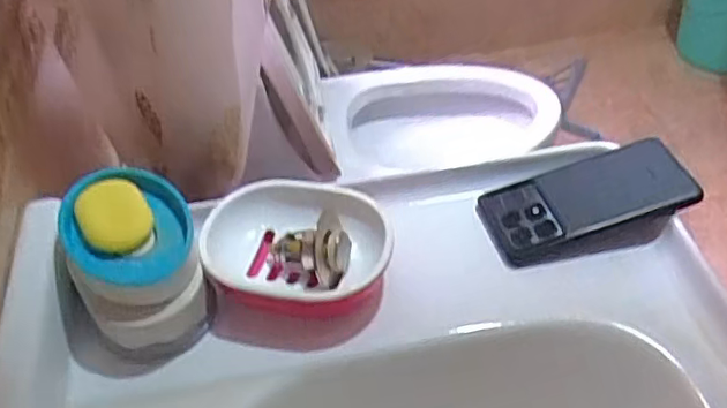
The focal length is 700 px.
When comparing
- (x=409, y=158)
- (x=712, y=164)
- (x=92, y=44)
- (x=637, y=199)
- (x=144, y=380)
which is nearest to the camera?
(x=144, y=380)

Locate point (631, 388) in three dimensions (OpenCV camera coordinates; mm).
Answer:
(200, 138, 519)

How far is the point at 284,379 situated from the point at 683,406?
29.6 cm

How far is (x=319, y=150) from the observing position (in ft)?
3.90

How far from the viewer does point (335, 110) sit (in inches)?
58.17

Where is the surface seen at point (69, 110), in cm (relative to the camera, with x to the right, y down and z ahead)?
(-28.7, -9.2, 68.9)

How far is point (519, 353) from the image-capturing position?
512 millimetres

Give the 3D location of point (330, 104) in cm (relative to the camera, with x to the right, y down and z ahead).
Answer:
(-6.9, -21.1, 149.2)

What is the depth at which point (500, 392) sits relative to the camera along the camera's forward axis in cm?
51.6

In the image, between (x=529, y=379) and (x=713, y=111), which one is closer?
(x=529, y=379)

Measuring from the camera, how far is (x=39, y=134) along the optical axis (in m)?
0.70

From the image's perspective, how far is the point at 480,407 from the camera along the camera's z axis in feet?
1.69

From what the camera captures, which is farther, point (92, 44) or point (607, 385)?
point (92, 44)

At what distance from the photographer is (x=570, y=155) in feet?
1.98

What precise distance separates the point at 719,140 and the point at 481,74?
87.8cm

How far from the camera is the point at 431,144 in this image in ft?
4.92

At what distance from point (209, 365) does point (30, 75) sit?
0.35m

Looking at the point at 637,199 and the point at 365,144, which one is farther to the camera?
the point at 365,144

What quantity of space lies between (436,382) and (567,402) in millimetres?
101

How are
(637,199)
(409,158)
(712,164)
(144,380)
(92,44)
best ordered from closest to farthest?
(144,380)
(637,199)
(92,44)
(409,158)
(712,164)

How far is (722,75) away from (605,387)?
1.85 meters

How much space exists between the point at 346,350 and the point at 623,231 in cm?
23.6

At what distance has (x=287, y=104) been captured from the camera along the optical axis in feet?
3.55
